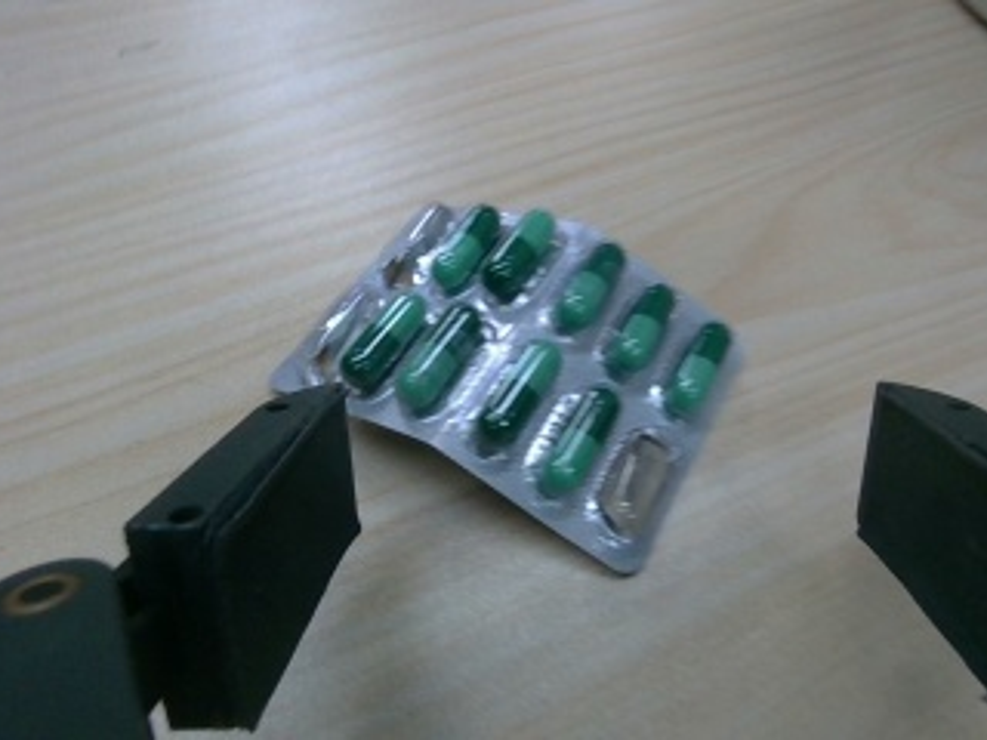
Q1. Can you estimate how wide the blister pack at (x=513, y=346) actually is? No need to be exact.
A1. I'd estimate 8 centimetres.

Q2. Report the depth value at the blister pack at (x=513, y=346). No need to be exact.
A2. I'd estimate 12 centimetres.

